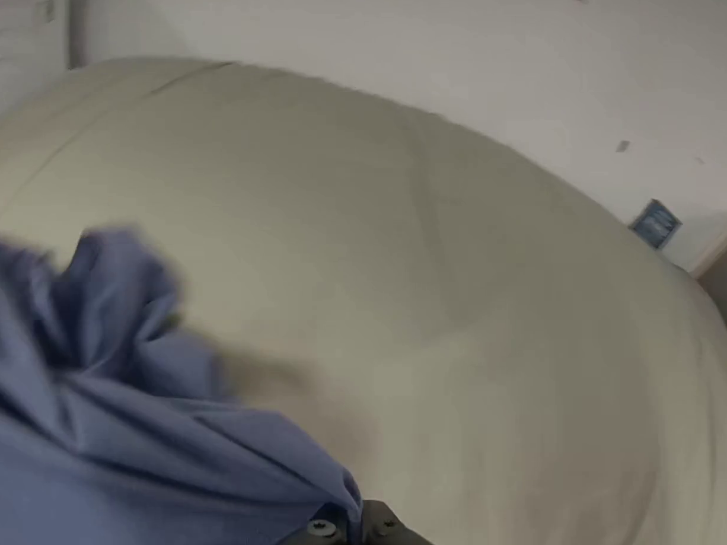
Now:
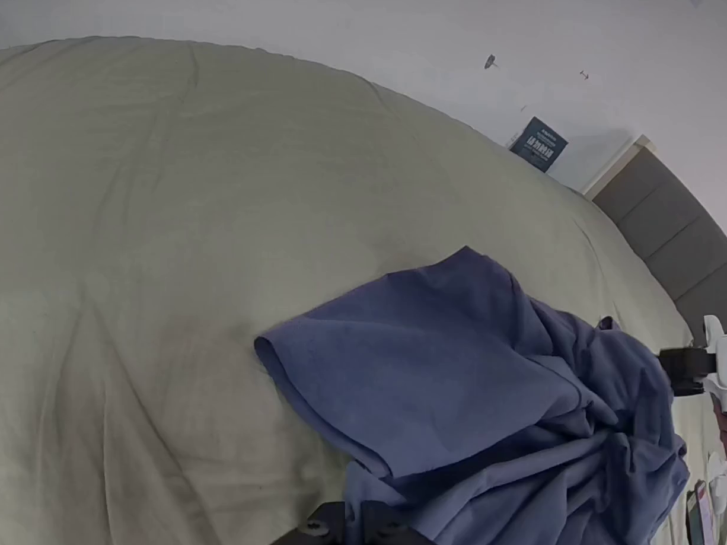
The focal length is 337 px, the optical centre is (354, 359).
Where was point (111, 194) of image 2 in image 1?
[420, 271]
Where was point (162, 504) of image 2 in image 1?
[511, 521]
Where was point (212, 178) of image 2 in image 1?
[484, 271]
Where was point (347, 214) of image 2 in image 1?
[568, 316]
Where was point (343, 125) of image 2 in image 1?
[536, 219]
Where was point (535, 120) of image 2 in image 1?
[654, 201]
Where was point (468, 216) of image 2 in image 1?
[627, 314]
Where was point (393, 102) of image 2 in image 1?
[551, 186]
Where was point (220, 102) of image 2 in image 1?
[449, 185]
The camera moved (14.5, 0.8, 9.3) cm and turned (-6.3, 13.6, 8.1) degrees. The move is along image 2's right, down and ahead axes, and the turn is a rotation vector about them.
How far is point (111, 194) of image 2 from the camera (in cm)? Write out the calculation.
Match in image 1: (420, 271)
Lens distortion: too large to triangulate
Depth by eye ≈ 17.5 cm
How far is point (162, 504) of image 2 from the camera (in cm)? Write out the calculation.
Match in image 1: (511, 521)
Lens distortion: too large to triangulate
Depth by eye ≈ 11.9 cm
